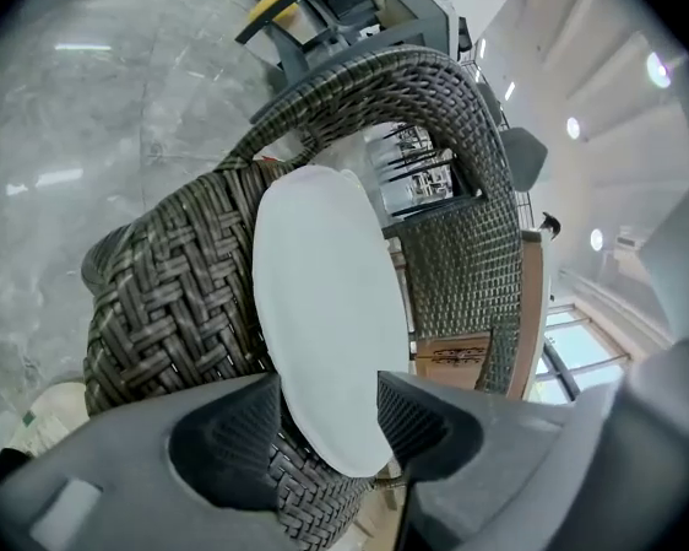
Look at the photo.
If you stretched a string from the spot at pixel (489, 182) straight to the spot at pixel (468, 254), how long would it be? (in millimeters) Leave out the unit.
=> 137
What depth would a depth sensor at the camera report for the spot at pixel (489, 182)? (in millimeters) Leave out the unit.
=> 254
How far is the spot at pixel (468, 302) from where the picture was taken? (in millimeters) Leave out the unit.
=> 348
the depth at the spot at pixel (376, 183)? (in millimeters) Leave out the unit.
=> 878
Depth estimate for the spot at pixel (350, 152), please. (in millimeters) Leave out the unit.
=> 875
What's the camera's distance to the spot at pixel (459, 228)? (in millimeters) Leave out the unit.
=> 309
I need to know if the spot at pixel (468, 254) is closer than 740 millimetres to the camera.
=> Yes.
what is distance between the spot at pixel (440, 300) and the spot at pixel (376, 183)
(in millimeters) Leave out the unit.
=> 728
